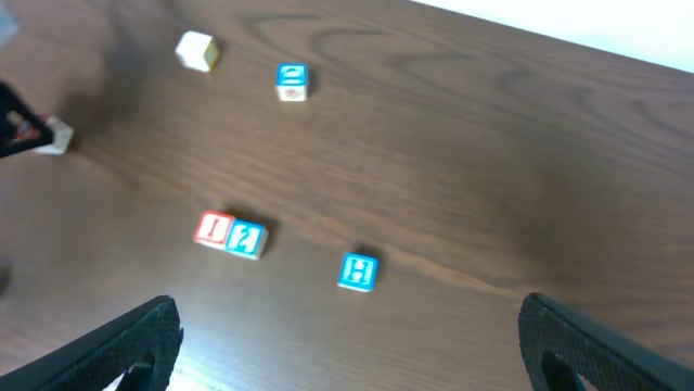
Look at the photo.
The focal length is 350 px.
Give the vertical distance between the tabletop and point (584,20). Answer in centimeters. 2.1
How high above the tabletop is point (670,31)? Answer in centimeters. 3.2
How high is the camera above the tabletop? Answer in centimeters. 36.5
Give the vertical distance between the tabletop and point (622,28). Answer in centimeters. 2.2
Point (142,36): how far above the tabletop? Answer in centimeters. 0.0
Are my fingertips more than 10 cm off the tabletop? Yes
